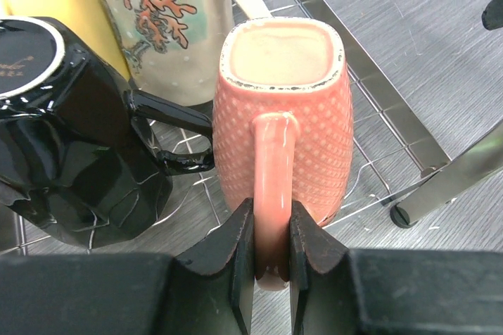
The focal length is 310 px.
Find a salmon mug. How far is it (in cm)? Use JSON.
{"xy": [283, 105], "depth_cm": 11.5}
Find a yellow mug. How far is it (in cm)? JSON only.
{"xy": [84, 19], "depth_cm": 19.2}
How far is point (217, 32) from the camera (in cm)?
20.6
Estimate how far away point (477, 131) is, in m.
0.32
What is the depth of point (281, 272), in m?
0.12
